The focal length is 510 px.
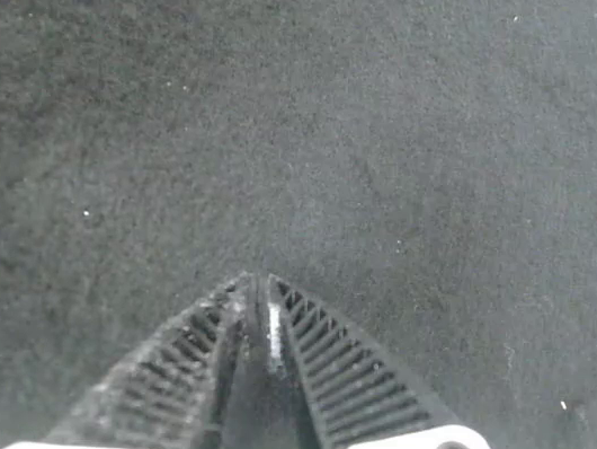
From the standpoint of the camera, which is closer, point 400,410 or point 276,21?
point 400,410

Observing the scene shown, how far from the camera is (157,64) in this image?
0.532 feet

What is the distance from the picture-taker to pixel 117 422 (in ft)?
0.285

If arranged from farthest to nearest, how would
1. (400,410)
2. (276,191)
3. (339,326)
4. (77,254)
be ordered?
1. (276,191)
2. (77,254)
3. (339,326)
4. (400,410)

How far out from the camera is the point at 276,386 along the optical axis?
0.144 meters

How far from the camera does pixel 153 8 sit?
0.541ft

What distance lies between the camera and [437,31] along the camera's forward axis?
0.662 ft

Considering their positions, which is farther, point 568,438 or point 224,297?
point 568,438

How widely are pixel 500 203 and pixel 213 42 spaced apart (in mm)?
122

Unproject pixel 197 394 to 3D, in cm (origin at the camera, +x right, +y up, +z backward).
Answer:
(-1.8, -3.1, -9.4)

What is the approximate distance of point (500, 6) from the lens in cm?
21.5

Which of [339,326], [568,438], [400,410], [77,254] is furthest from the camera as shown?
[568,438]

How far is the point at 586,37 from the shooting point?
0.752ft

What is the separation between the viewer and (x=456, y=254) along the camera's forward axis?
0.188 metres

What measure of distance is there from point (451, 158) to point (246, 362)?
0.359ft

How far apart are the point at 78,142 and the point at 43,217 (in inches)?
0.94

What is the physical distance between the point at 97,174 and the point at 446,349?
0.129m

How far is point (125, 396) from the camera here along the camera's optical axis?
92 mm

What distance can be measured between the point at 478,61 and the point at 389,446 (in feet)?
0.559

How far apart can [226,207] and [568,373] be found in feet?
0.475

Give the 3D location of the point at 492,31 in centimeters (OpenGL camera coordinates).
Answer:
(8.0, 8.0, -21.2)

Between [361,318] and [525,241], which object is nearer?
[361,318]

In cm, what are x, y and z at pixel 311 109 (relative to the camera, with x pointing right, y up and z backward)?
(0.5, 4.0, -17.8)
